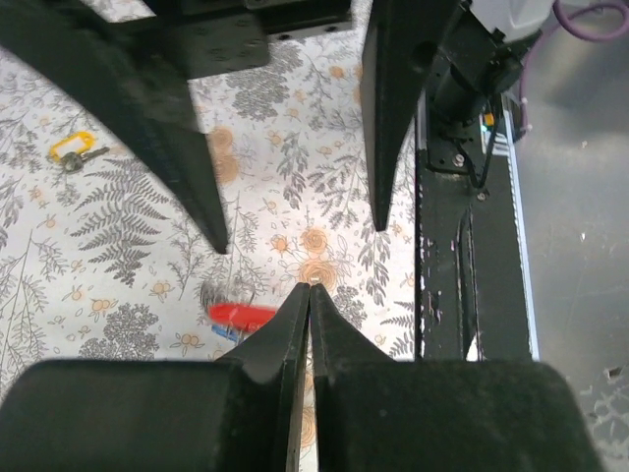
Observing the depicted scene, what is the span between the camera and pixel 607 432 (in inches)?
15.03

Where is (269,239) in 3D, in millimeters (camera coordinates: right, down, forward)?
(-52, -2, 423)

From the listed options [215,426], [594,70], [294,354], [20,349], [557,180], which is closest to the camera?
[215,426]

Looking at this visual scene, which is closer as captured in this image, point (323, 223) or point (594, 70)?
point (323, 223)

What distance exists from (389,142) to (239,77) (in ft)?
1.410

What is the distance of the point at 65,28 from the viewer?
9.1 cm

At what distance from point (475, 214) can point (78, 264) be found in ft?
1.459

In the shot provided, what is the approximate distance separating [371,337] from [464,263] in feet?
0.457

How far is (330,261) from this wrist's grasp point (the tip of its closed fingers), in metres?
0.272

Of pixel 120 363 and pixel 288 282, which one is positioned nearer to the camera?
pixel 120 363

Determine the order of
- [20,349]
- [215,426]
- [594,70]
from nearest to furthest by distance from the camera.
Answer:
[215,426], [20,349], [594,70]

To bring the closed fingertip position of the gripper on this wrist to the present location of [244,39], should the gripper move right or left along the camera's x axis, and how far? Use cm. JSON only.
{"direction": "left", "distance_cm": 2.3}

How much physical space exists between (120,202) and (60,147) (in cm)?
10.0

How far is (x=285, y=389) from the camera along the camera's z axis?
0.054 metres

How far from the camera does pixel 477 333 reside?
404mm

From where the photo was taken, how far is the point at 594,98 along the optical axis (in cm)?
54.9

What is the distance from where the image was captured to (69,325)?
369 mm

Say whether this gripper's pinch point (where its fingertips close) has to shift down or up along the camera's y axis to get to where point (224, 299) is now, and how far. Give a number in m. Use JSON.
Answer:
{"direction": "down", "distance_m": 0.042}

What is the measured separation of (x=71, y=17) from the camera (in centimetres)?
9.3

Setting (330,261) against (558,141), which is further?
(558,141)

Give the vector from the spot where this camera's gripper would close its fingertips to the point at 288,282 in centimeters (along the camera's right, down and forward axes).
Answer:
(-2.6, 2.6, 25.8)

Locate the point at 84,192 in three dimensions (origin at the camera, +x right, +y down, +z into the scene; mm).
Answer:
(-259, -54, 421)

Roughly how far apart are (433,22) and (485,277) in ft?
1.234

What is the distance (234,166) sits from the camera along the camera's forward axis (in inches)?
17.78

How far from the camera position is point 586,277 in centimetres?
44.2

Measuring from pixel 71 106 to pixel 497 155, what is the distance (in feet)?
1.759

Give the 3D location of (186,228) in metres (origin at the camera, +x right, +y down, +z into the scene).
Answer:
(-0.143, -0.014, 0.418)
